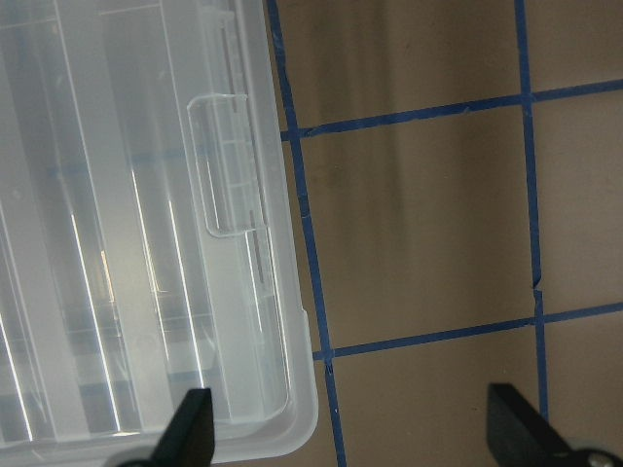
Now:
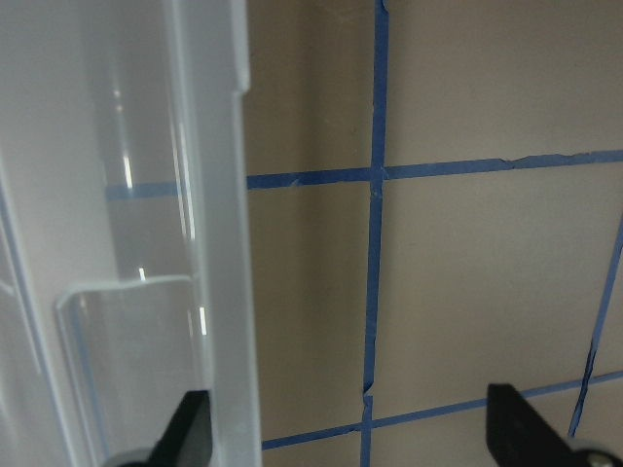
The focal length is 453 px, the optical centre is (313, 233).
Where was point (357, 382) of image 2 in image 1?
[527, 277]
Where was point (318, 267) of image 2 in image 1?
[488, 174]
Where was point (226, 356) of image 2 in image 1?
[422, 250]
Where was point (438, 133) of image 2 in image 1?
[570, 64]
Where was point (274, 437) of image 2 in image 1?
[461, 326]
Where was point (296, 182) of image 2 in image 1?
[467, 109]
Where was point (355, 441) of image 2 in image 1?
[530, 334]
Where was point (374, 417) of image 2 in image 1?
[545, 312]
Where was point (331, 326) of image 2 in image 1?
[501, 225]
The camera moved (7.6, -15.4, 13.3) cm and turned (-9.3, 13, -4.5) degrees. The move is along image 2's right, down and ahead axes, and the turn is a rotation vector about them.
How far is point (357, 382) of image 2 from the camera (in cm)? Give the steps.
In image 1: (527, 277)
Lens distortion: small
With the camera's turn undone = (527, 277) rotated by (9.3, -13, 4.5) degrees = (410, 214)
Parallax in y = 214 - 382 = -168 px
Pixels from centre = 214 - 233 = -19 px
Depth = (focal length * move down - pixels from centre * move ahead) / parallax = (453 * (-15.4) - (-19) * 13.3) / (-168) = (-6976.2 - (-252.7)) / (-168) = -6723.5 / (-168) = 40.0 cm
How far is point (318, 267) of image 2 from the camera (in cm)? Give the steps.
In image 1: (488, 174)
Lens distortion: small
With the camera's turn undone = (488, 174) rotated by (9.3, -13, 4.5) degrees = (388, 112)
Parallax in y = 112 - 267 = -155 px
Pixels from centre = 112 - 233 = -121 px
Depth = (focal length * move down - pixels from centre * move ahead) / parallax = (453 * (-15.4) - (-121) * 13.3) / (-155) = (-6976.2 - (-1609.3)) / (-155) = -5366.9 / (-155) = 34.6 cm
